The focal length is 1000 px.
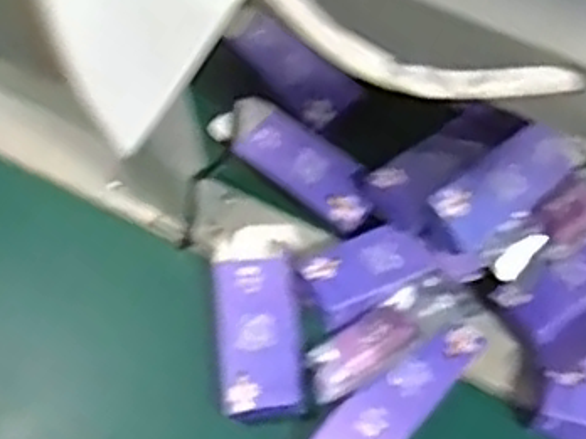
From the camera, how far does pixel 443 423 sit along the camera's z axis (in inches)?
30.66

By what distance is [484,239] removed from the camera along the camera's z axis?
2.298 feet

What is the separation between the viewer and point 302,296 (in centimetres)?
71.9

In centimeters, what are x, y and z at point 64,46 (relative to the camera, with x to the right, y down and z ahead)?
(-6.9, -5.3, 30.6)

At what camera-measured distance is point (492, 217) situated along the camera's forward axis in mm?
690

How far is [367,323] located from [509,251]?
0.115 metres

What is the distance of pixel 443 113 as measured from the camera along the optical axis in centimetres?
78.1

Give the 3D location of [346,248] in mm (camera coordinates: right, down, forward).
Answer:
(40, 21, 729)

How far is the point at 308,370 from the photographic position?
69.2 cm

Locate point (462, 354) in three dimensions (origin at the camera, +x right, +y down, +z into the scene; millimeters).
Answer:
(116, 92, 677)

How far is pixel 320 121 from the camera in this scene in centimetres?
78.3

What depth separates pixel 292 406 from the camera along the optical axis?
680 millimetres

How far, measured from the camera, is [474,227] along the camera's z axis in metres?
0.684
